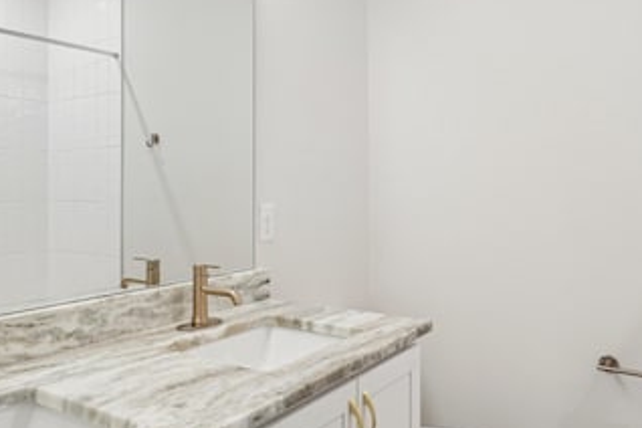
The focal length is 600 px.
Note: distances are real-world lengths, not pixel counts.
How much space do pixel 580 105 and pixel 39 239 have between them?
174cm

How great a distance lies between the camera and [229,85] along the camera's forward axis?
1.78 metres

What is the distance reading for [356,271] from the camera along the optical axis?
2.42 metres

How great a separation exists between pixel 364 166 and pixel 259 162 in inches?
26.4

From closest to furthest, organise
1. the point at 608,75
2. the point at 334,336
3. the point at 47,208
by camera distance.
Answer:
the point at 47,208, the point at 334,336, the point at 608,75

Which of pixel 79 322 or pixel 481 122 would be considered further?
pixel 481 122

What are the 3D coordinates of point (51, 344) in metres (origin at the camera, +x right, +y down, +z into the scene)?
(-0.57, 0.27, 1.20)

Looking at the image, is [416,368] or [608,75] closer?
[416,368]

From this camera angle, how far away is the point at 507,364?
7.36ft

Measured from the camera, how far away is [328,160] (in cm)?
223

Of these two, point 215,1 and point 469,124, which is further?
point 469,124

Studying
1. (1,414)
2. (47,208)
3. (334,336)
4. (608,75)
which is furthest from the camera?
(608,75)

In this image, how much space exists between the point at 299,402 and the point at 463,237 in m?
1.36

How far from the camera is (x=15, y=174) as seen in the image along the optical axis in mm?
1176

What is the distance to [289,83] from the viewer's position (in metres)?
2.02

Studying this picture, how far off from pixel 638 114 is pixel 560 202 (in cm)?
36

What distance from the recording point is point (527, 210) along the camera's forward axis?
219 cm

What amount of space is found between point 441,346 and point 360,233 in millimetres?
525

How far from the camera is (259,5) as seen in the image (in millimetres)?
1891

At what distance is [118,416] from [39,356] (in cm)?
41

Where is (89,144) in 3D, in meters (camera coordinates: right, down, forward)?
(-0.54, -0.16, 1.34)

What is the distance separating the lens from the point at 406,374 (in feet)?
5.02

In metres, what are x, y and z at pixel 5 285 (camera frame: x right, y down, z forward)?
(-0.64, 0.15, 1.16)
